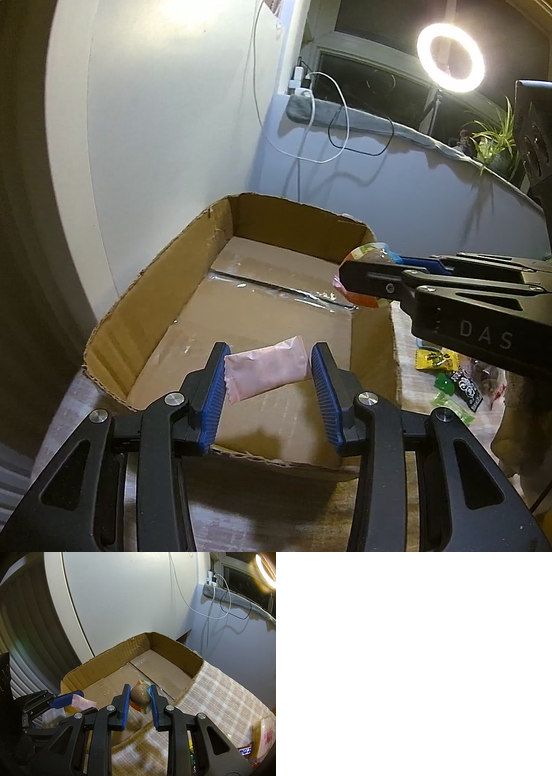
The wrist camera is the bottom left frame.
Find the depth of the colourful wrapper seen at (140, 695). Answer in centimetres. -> Estimated at 10.3 centimetres.
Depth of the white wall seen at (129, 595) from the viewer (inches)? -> The depth is 10.0 inches.
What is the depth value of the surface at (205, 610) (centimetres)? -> Roughly 49.2 centimetres.
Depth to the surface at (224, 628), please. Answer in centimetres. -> Somewhere near 44.7 centimetres.
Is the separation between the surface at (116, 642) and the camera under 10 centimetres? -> no
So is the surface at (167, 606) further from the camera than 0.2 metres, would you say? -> yes
